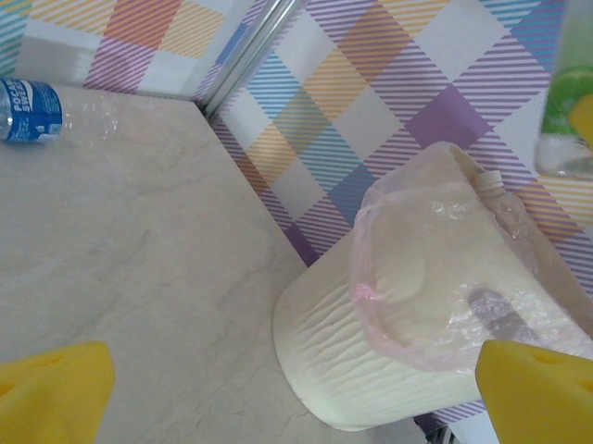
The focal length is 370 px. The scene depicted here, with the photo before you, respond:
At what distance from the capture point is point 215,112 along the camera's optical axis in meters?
0.739

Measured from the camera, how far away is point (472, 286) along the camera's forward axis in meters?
0.269

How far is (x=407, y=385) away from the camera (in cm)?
33.0

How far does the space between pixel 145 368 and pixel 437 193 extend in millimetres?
311

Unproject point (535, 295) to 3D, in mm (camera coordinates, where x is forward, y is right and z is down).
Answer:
(249, 169, 50)

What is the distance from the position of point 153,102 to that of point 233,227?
0.841ft

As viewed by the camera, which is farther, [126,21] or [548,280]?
[126,21]

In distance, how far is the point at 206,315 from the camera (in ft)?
1.390

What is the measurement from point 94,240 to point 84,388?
34.6 cm

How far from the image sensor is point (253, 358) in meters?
0.432

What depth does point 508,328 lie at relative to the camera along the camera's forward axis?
0.263 metres

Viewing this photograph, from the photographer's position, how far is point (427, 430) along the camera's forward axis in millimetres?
603

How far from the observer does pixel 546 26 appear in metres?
0.451

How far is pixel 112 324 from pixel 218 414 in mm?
138

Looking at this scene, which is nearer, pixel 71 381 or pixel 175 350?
pixel 71 381

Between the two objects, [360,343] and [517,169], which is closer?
[360,343]

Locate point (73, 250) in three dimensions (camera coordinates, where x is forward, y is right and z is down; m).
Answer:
(0.365, -0.220, 0.027)
